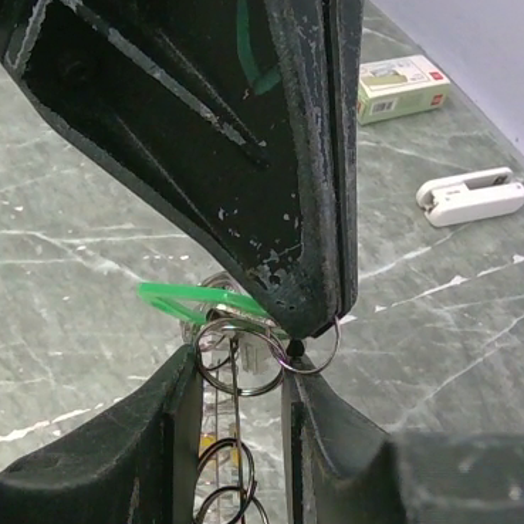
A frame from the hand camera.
Is the white stapler near (x=456, y=199) under 0.9 in across?
=> No
Should the white stapler near (x=456, y=199) go left or right if it is to be horizontally centred in this photo?
=> Left
